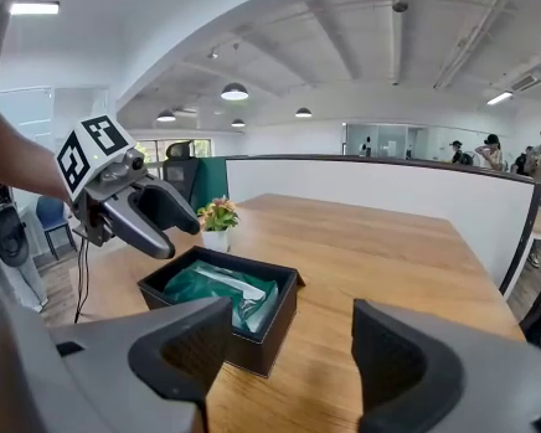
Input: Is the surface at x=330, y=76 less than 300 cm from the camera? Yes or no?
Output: no
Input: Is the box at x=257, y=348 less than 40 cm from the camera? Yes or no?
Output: yes
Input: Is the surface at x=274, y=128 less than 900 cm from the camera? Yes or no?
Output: yes
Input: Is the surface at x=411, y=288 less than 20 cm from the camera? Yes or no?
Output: no
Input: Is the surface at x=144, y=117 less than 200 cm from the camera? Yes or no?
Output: no
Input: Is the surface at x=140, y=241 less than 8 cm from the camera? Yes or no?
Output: no
